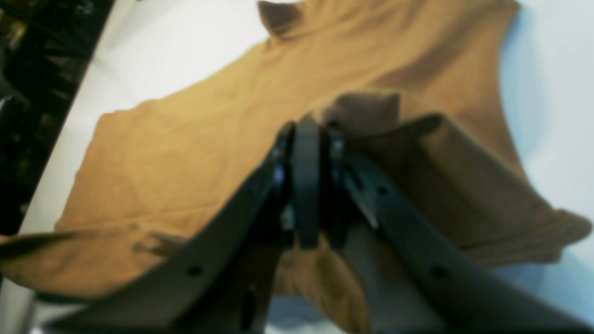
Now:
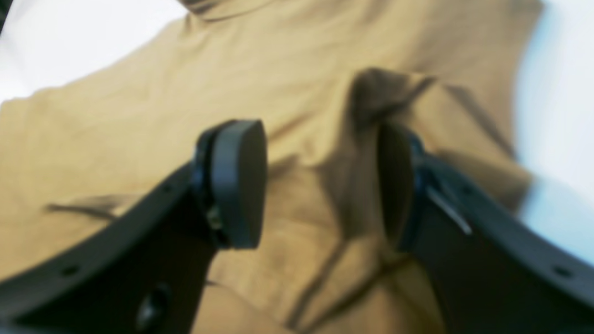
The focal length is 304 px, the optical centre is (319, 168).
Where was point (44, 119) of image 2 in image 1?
[145, 121]
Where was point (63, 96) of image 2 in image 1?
[162, 102]
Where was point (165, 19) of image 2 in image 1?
[250, 41]
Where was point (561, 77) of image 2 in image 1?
[536, 55]
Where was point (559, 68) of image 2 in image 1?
[535, 50]
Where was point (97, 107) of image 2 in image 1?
[192, 107]
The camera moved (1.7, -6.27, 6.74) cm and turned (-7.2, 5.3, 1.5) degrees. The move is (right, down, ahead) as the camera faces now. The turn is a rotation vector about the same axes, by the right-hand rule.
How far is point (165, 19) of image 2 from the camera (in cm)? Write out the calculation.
Match in image 1: (250, 41)
Lens distortion: small
Corrected for the turn = (250, 41) rotated by (7.2, -5.3, -1.5) degrees = (210, -9)
Disparity in x = 210 - 165 = 45 px
Pixels from centre = 210 - 319 = -109 px
Depth = (focal length * move right - pixels from centre * move ahead) / disparity = (304 * 1.7 - (-109) * 6.74) / 45 = (516.8 - (-734.66)) / 45 = 1251.46 / 45 = 27.8 cm
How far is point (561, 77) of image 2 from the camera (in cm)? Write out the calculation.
Match in image 1: (536, 55)
Lens distortion: small
Corrected for the turn = (536, 55) rotated by (7.2, -5.3, -1.5) degrees = (503, 12)
Disparity in y = 12 - 77 = -65 px
Pixels from centre = 12 - 168 = -156 px
Depth = (focal length * move down - pixels from centre * move ahead) / disparity = (304 * (-6.27) - (-156) * 6.74) / (-65) = (-1906.08 - (-1051.44)) / (-65) = -854.64 / (-65) = 13.1 cm
